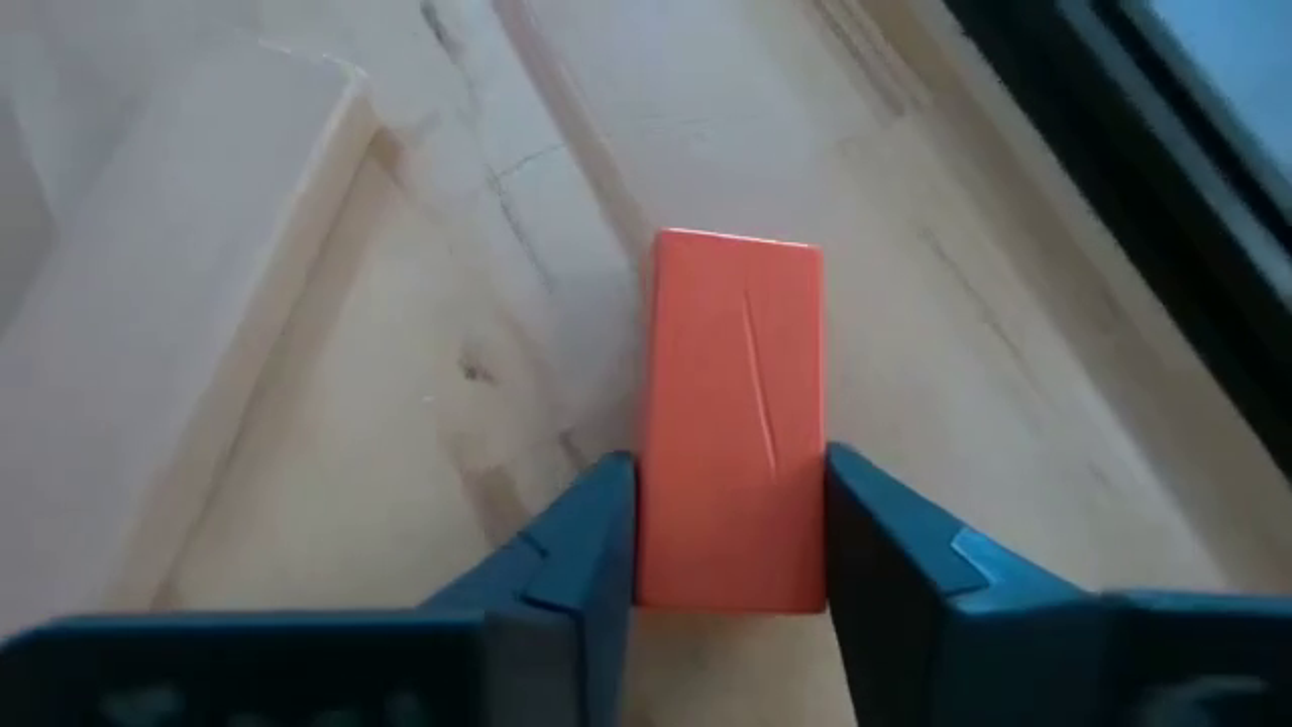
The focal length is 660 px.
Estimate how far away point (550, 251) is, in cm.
11.6
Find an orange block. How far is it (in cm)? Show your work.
Position in the image: (733, 427)
Opposite edges: (730, 237), (730, 610)
Size in pixels = 610 - 237 = 373 px
Real size: about 5.6 cm
Depth = focal length * real size / size in pixels = 660 * 5.6 / 373 = 9.9 cm
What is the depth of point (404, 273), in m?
0.11
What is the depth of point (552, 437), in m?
0.11
